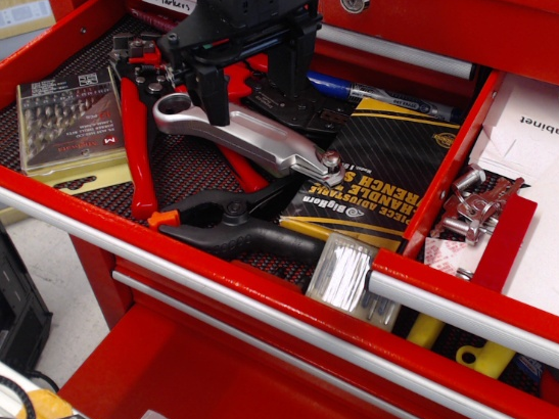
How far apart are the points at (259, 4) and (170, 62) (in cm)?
5.6
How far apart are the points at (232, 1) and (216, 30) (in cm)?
2.1
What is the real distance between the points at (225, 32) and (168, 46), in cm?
3.1
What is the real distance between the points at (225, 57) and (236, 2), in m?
0.04
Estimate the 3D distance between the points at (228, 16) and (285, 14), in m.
0.04
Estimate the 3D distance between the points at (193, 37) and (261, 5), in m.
0.04
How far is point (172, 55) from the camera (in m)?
0.32
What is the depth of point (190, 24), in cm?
33.0
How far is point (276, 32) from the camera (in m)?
0.36
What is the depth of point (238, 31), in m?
0.33
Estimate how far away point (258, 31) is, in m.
0.34
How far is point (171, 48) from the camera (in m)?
0.32
